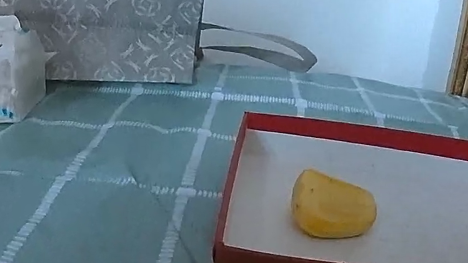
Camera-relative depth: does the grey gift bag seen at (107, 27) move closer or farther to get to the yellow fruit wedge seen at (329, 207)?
Closer

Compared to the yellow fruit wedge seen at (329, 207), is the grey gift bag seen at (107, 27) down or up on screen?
Up

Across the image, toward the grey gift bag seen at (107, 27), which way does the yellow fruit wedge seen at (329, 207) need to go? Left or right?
Left

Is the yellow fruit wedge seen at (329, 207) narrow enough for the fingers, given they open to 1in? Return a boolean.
False

